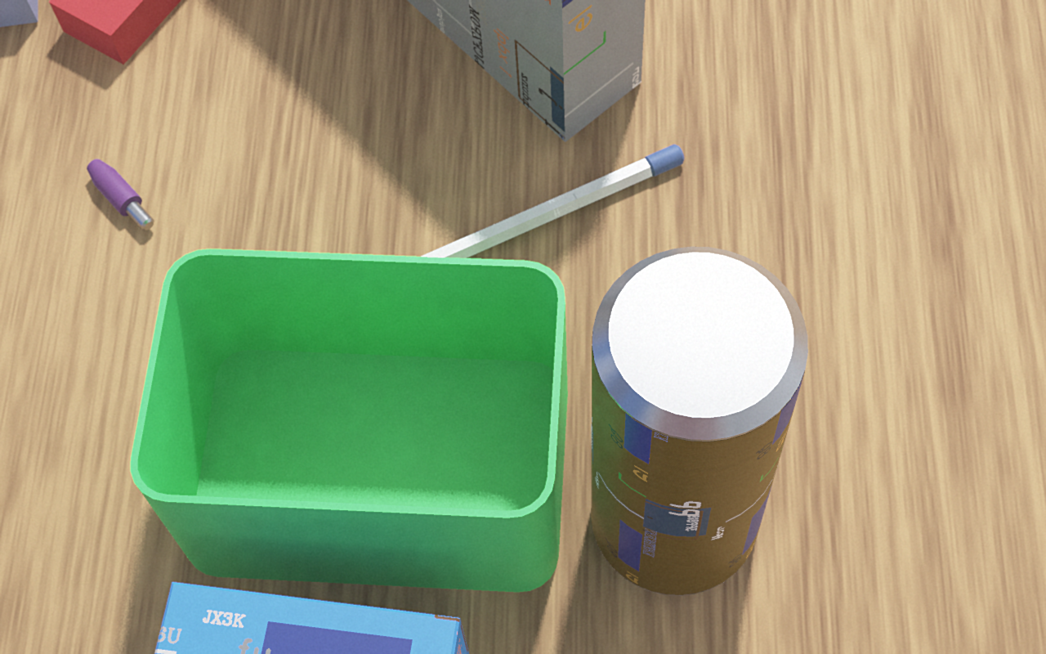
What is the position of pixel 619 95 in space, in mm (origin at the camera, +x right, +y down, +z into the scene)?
(35, -84, 576)

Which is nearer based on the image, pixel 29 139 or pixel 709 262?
pixel 709 262

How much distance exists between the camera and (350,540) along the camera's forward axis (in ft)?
1.518

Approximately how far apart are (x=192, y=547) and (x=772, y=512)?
0.182 m

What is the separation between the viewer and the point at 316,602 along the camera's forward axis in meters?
0.431

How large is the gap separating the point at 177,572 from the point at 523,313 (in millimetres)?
138

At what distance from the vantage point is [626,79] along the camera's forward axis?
0.571m

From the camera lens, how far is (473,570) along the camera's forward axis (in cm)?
48.0

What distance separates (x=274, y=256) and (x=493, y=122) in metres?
0.131

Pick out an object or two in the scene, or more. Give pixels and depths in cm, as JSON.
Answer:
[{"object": "can", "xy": [690, 414], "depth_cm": 37.7}, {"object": "bin", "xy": [358, 418], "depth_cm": 52.3}]

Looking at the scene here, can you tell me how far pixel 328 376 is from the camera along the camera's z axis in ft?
1.740

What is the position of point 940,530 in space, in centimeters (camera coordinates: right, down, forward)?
(13.2, 6.4, 50.2)

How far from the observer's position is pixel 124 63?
59.5cm

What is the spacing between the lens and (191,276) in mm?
484

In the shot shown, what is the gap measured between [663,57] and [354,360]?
0.541 ft

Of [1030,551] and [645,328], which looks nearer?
[645,328]

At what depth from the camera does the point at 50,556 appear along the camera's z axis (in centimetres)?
50.9
